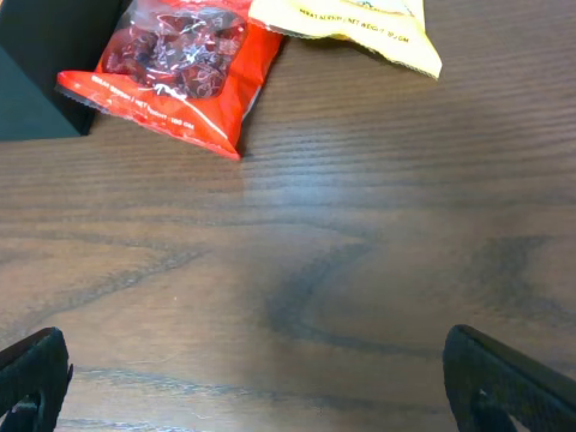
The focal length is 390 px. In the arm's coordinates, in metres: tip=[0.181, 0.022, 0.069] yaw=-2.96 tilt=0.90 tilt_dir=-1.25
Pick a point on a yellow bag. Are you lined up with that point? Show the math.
Yellow bag: at (379, 23)
Spot straight below the gripper: (282, 378)
Error right in the image ~ 0.061 m
Error up in the image ~ 0.175 m
Image right, in the arm's axes = (cos(yaw), sin(yaw)) = (cos(-2.96), sin(-2.96)) = (-0.984, -0.181)
Image up, in the arm's axes = (-sin(yaw), cos(yaw)) = (0.181, -0.984)
Move = error right * image right + error up * image up = 0.061 * (-0.984, -0.181) + 0.175 * (0.181, -0.984) = (-0.028, -0.183) m
Goal = tip + move = (0.181, 0.022) + (-0.028, -0.183) = (0.153, -0.161) m
Distance to move = sqrt((-0.028)**2 + (-0.183)**2) = 0.185 m
Lined up (within 0.02 m)? 0.185 >= 0.02, so no
